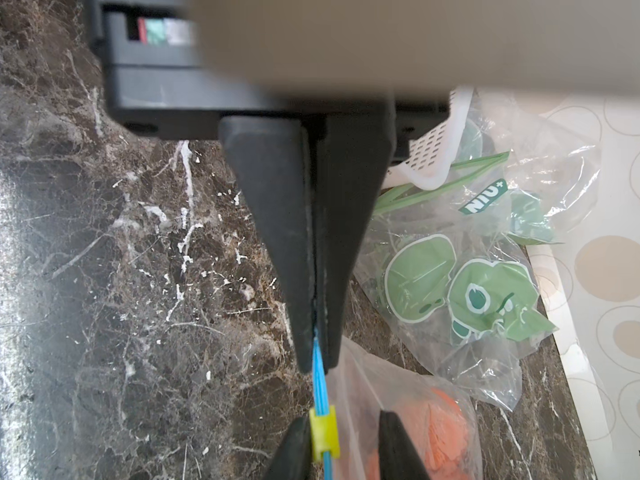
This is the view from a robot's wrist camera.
Tell me how the hand must move, in its own frame, to be at the white basket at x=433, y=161.
A: left by 9.8 centimetres; down by 2.7 centimetres; forward by 28.8 centimetres
B: right by 9.8 centimetres; down by 2.7 centimetres; forward by 28.8 centimetres
C: right by 9.8 centimetres; up by 2.7 centimetres; forward by 28.8 centimetres
D: left by 9.8 centimetres; up by 2.7 centimetres; forward by 28.8 centimetres
C
From the jaws, how far left or right is the green label?
A: right by 18.3 centimetres
B: left by 18.3 centimetres
A
Along the approach direction, how far must the gripper still advance to reach the green label?
A: 30.3 centimetres
B: 43.1 centimetres
A
